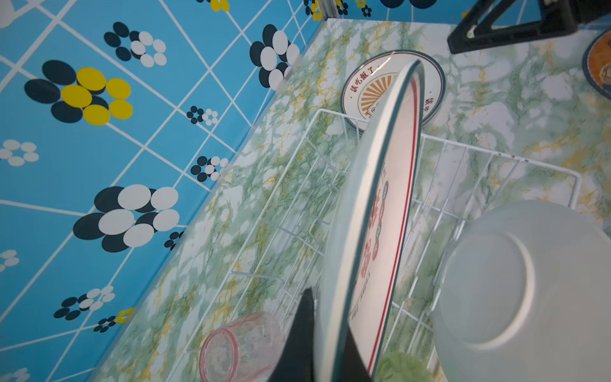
Q: What depth does the camera see the spot at pixel column 426, row 153 at?
Options: 7.9 inches | 30.5 inches | 4.0 inches | 15.5 inches
A: 15.5 inches
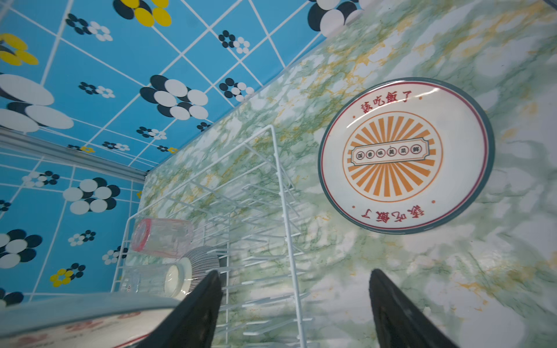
Q: What depth does the camera see the spot at pixel column 230, row 304 at?
Options: 54.9 inches | 13.9 inches | 7.0 inches | 27.6 inches
A: 13.9 inches
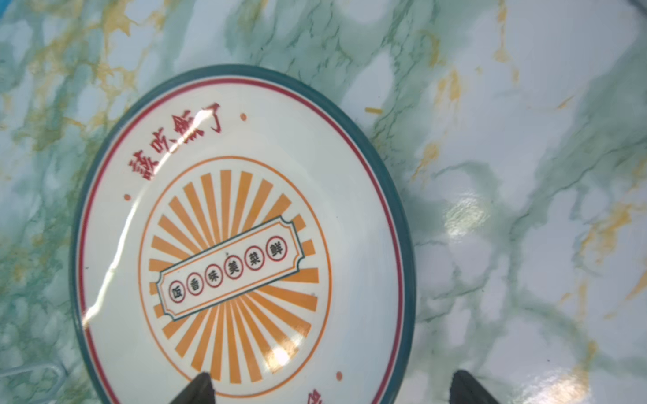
Q: What depth does the camera see the spot at pixel column 465, row 360 at?
Options: 8.6 inches | 13.4 inches | 5.5 inches
A: 5.5 inches
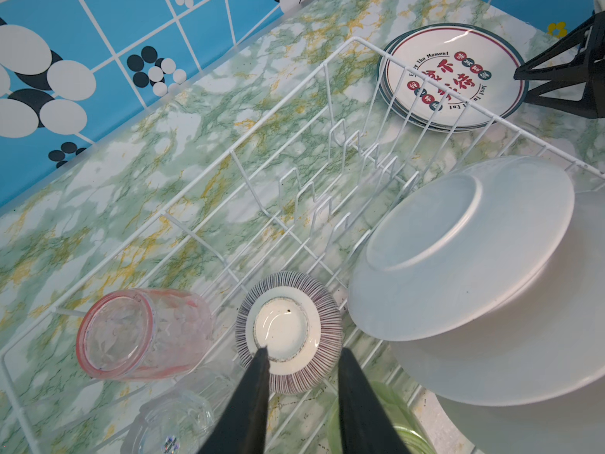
Q: What depth does the camera see the spot at pixel column 59, row 291 at?
Options: 13.6 inches | 8.6 inches
A: 13.6 inches
